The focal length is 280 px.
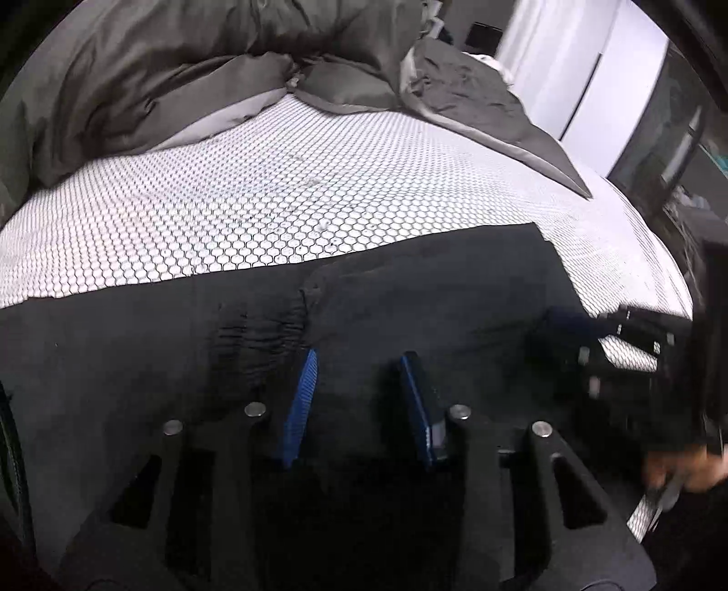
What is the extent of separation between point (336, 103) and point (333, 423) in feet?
1.478

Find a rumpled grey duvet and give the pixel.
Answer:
(190, 69)

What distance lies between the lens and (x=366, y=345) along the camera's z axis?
5.32 inches

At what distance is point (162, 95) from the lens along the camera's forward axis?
24.7 cm

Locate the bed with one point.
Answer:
[282, 200]

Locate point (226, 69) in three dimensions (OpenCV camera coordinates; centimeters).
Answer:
(-20.1, -34.2, 29.3)

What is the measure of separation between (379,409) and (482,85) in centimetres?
97.0

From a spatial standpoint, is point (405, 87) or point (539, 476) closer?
point (539, 476)

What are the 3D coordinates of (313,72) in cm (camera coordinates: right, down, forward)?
(-8.4, -42.2, 41.5)

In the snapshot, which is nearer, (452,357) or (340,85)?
(452,357)

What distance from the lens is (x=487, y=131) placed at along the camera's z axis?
1.529ft

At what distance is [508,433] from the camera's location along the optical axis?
0.212 ft

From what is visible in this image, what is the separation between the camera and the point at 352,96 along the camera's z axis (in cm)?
39.5

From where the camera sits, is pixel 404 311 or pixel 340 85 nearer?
pixel 404 311

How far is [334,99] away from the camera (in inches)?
15.05

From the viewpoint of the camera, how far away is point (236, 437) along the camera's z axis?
64mm

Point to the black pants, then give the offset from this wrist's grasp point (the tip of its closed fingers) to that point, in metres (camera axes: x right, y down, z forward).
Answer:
[409, 291], offset (0.030, -0.034, 0.024)

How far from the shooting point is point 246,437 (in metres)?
0.065

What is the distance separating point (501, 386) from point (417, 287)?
0.246 feet
